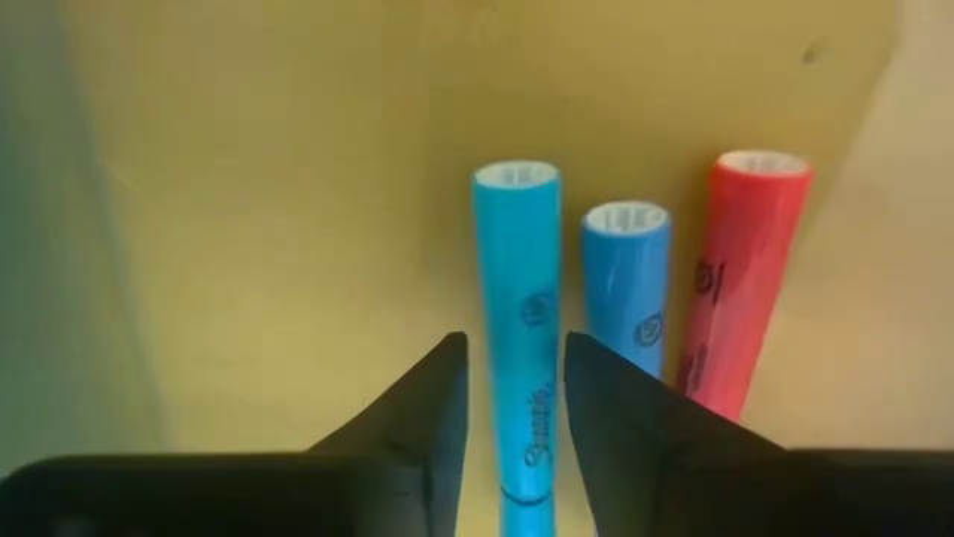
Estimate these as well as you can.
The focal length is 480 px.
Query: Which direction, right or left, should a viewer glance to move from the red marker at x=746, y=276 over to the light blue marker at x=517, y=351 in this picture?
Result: Left.
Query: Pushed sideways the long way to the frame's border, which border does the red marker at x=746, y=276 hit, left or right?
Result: Left.
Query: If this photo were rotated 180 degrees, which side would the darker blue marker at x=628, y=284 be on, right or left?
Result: Left.
